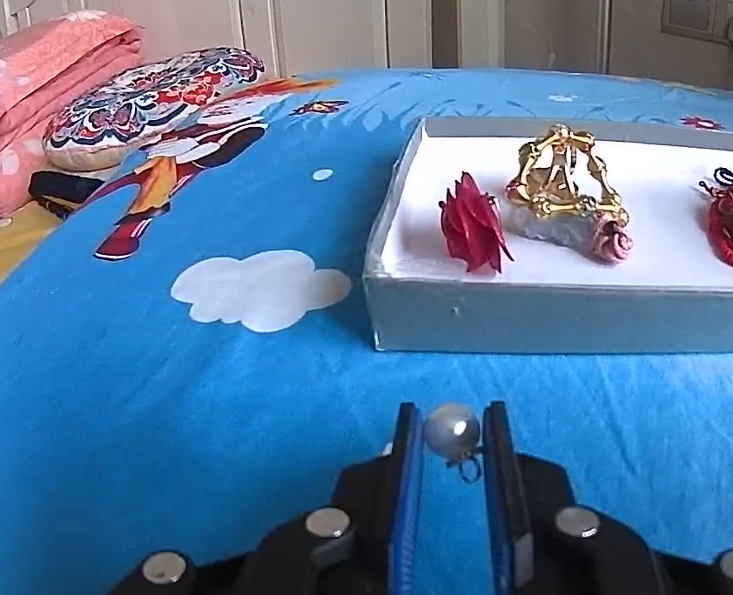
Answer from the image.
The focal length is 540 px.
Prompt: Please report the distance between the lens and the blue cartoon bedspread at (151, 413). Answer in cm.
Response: 18.8 centimeters

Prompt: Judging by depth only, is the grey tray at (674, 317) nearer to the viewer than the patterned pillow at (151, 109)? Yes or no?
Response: Yes

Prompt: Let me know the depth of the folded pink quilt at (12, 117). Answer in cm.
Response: 82.4 centimeters

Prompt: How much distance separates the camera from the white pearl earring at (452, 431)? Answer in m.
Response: 0.117 meters

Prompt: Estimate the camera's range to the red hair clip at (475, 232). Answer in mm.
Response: 208 millimeters

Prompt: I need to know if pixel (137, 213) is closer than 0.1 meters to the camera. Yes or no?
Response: No

